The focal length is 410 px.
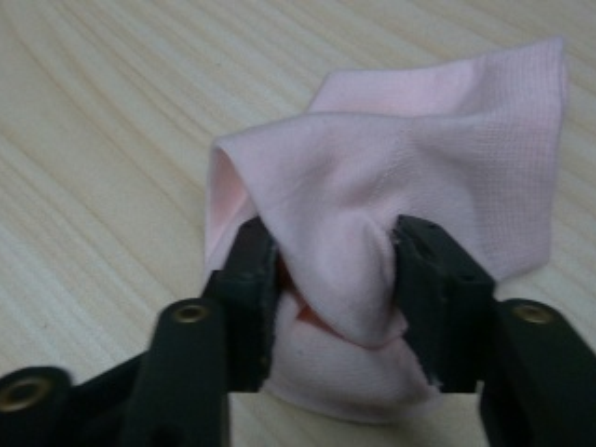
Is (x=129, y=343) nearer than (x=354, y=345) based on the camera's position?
No

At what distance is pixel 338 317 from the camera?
8.5cm

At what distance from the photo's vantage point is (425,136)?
89mm

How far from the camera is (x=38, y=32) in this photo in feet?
0.480

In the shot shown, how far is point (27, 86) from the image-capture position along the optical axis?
5.50 inches

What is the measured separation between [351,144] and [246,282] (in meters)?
0.039

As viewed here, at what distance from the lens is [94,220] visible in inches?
4.87

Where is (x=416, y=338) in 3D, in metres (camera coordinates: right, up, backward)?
(0.023, -0.022, -0.079)

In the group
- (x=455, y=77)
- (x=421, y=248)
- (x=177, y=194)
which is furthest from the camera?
(x=177, y=194)

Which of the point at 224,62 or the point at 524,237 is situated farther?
the point at 224,62

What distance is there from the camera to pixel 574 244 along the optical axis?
0.115 m

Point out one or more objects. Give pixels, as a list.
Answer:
- pink cloth (392,168)

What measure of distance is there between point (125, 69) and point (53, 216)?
5.6cm

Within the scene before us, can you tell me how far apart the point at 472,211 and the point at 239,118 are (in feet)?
0.253

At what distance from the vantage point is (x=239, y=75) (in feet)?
0.448

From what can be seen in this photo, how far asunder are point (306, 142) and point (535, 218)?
5.7 centimetres

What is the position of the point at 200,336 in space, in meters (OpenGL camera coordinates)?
(-0.015, -0.017, -0.063)

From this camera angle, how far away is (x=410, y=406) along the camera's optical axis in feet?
0.290
